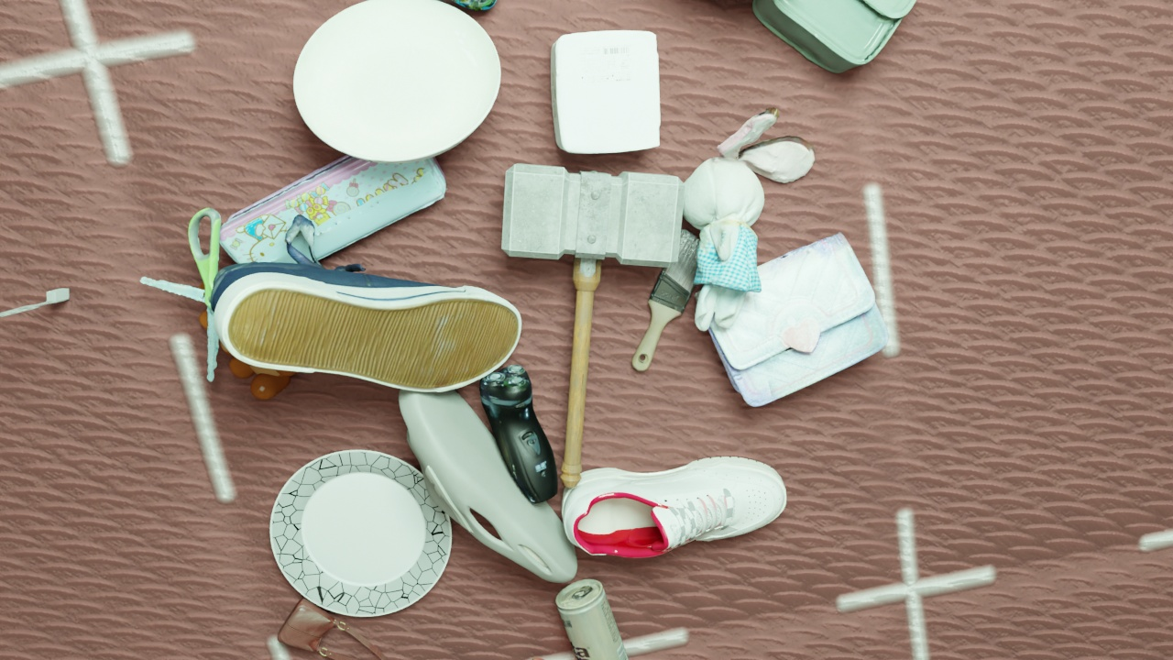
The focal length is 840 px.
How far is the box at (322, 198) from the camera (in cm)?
80.5
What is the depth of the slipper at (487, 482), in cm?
85.1
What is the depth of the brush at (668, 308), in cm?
85.4
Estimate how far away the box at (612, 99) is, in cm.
79.9
